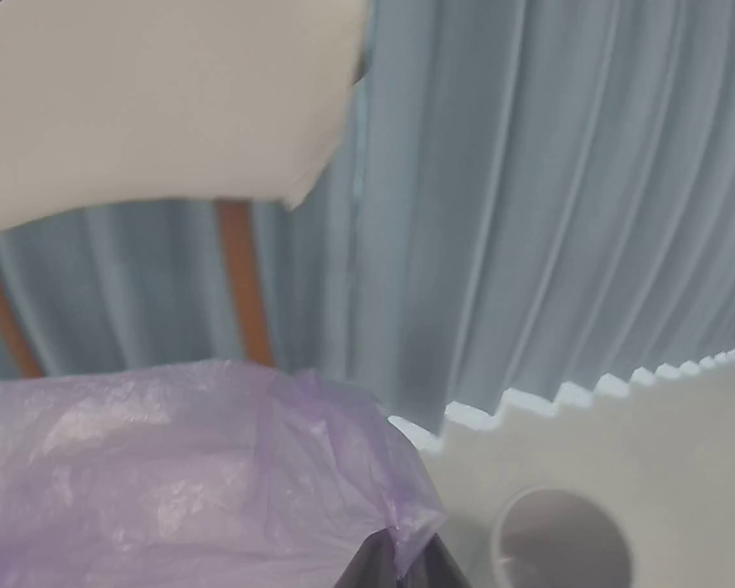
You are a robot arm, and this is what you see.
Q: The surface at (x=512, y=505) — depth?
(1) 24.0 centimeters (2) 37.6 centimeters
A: 2
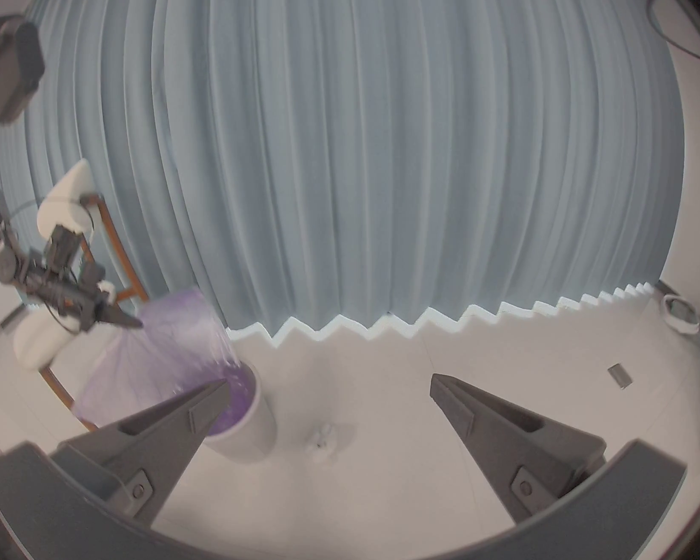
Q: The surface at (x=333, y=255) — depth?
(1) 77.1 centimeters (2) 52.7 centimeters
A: 1
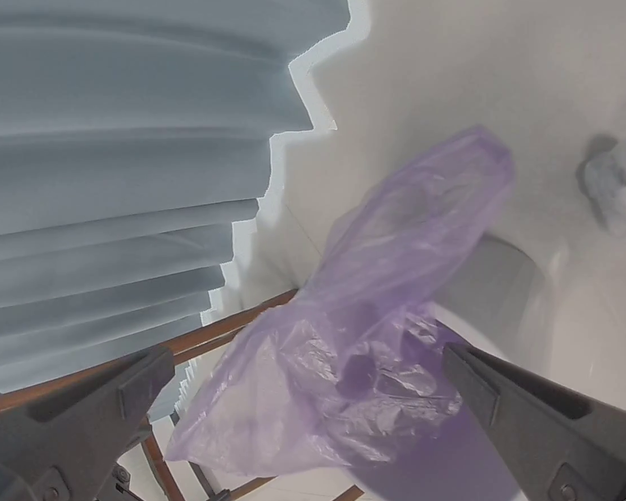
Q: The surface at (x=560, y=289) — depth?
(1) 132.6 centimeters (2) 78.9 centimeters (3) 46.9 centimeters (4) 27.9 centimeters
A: 4
